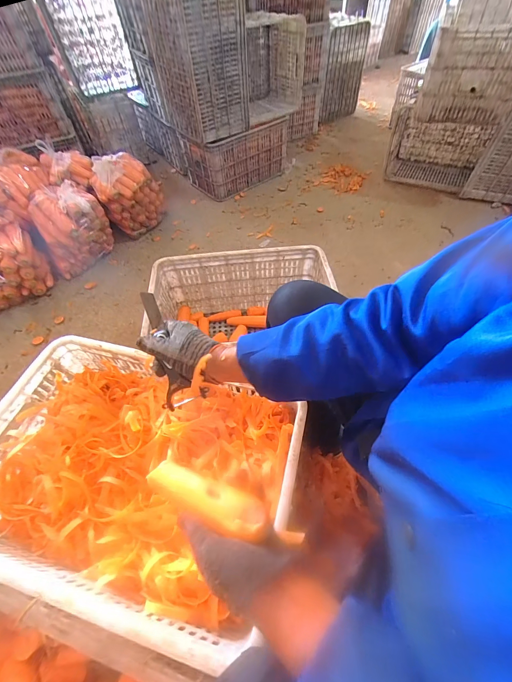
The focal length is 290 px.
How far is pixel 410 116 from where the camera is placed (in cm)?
154.7

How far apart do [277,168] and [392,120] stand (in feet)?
3.60

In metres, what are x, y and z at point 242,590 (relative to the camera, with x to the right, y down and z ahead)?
(-0.013, 0.235, 0.279)

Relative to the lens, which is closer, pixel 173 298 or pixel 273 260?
pixel 273 260

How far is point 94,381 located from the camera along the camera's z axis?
71.7cm

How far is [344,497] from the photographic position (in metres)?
0.72

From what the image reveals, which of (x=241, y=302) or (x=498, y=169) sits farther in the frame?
(x=498, y=169)

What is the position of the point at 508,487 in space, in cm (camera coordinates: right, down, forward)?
(15.1, 8.7, 17.5)

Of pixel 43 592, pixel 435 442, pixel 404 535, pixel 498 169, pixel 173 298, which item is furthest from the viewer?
pixel 498 169

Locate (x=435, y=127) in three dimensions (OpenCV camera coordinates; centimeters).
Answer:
(99.4, -118.8, 160.3)

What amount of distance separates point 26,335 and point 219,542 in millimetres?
1229

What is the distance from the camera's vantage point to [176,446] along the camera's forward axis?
0.59m

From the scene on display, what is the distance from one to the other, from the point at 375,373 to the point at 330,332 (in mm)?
73

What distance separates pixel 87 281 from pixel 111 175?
0.48 meters

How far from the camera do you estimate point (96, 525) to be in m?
0.55

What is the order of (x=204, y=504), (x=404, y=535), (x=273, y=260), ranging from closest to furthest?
(x=404, y=535)
(x=204, y=504)
(x=273, y=260)

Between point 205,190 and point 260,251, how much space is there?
1.11 m

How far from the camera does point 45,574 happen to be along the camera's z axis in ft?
1.57

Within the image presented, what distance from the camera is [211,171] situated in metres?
1.60

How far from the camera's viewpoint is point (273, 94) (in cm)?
189.3

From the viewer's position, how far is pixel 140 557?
523 mm

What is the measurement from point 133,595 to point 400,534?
47.2cm

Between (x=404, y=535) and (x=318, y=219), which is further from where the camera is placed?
(x=318, y=219)
